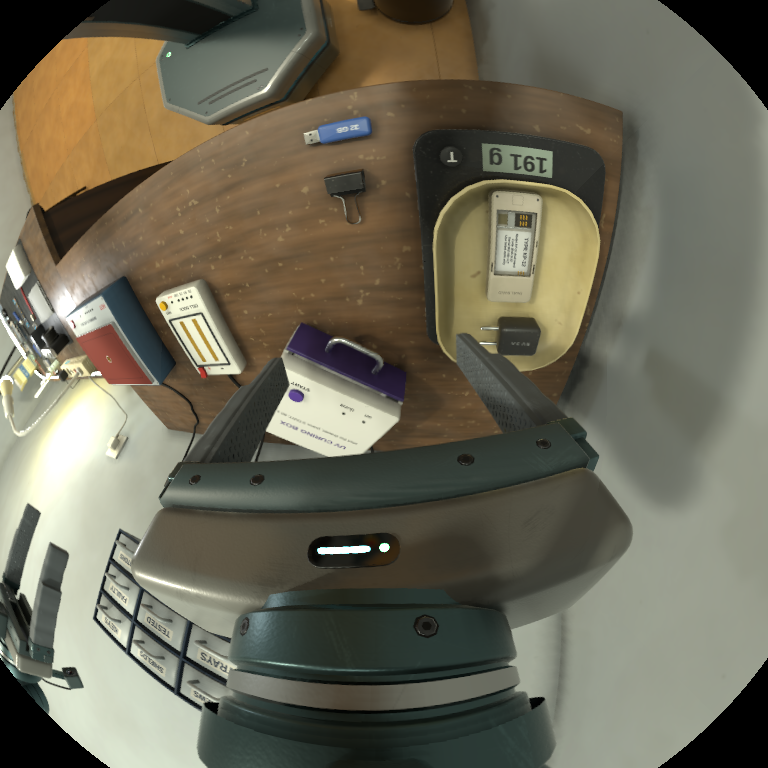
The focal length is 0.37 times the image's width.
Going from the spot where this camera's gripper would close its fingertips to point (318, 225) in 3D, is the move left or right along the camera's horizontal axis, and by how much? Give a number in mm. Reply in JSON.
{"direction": "left", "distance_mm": 53}

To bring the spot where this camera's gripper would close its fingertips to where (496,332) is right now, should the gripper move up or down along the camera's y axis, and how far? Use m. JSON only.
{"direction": "up", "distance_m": 0.035}

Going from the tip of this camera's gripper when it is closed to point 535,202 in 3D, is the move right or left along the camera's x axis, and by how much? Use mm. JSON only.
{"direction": "right", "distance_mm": 129}

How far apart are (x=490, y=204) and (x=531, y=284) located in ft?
0.269

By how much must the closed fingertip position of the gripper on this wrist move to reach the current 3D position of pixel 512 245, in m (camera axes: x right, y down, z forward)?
(0.119, -0.099, -0.004)

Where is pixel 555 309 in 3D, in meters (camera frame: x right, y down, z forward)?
(0.176, -0.076, 0.248)

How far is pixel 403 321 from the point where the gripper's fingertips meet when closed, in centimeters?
12.2

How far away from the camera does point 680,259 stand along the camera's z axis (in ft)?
0.397

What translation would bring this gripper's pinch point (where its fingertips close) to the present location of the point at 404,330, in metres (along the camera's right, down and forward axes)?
(0.034, -0.043, 0.114)

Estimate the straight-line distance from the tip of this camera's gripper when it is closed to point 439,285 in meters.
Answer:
0.094

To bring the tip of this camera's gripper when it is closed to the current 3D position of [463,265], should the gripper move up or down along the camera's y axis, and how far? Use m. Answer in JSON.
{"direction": "up", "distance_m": 0.089}

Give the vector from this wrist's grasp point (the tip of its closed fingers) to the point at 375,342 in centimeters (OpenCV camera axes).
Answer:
(0.0, -3.2, 13.2)

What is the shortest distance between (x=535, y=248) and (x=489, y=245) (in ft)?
0.134

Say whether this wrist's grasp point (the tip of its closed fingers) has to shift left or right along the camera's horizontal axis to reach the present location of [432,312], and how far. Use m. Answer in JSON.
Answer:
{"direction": "right", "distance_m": 0.060}

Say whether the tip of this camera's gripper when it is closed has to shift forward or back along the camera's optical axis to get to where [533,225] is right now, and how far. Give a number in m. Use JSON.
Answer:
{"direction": "back", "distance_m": 0.021}

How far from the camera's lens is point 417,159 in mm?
174

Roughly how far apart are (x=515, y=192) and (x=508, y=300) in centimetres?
10.0

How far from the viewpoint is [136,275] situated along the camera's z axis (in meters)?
0.286

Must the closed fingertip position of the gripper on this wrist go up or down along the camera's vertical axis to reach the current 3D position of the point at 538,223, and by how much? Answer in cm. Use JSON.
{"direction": "up", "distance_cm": 11.2}

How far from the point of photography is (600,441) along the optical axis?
10.73 inches
